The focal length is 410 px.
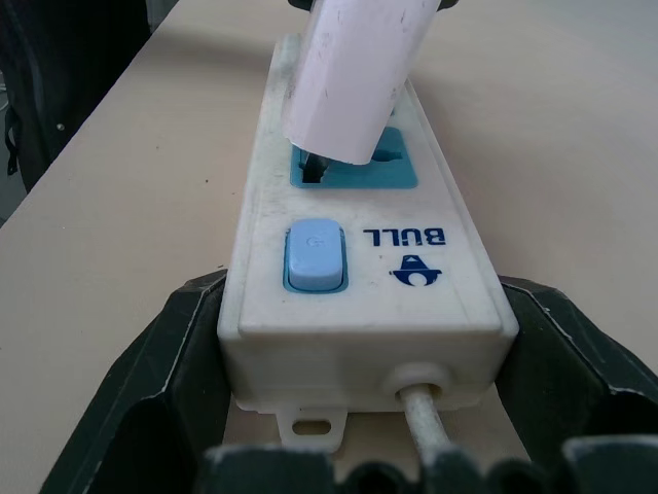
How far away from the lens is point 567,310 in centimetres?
7.1

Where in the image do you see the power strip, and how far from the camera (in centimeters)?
[362, 270], 8.2 centimeters

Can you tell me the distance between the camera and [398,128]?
12.6 cm

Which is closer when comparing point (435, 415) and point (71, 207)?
point (435, 415)

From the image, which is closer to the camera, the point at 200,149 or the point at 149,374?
the point at 149,374

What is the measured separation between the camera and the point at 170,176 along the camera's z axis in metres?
0.154

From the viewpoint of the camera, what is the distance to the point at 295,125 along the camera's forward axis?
0.091 meters

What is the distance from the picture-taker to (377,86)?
0.276 ft

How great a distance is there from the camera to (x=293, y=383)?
0.259 ft

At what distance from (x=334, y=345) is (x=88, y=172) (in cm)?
12.7

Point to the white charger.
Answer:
(350, 73)

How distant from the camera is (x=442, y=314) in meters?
0.074

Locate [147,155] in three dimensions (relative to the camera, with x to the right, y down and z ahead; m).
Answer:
(-0.071, -0.036, 0.162)

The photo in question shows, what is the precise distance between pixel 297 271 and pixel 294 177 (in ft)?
0.117

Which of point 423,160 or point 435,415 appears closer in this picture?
point 435,415

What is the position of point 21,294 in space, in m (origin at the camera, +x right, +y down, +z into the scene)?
(-0.082, 0.013, 0.108)

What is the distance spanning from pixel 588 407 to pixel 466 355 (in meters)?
0.020

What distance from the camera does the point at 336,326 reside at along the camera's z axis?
0.236ft

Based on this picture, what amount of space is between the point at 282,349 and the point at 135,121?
0.496 feet
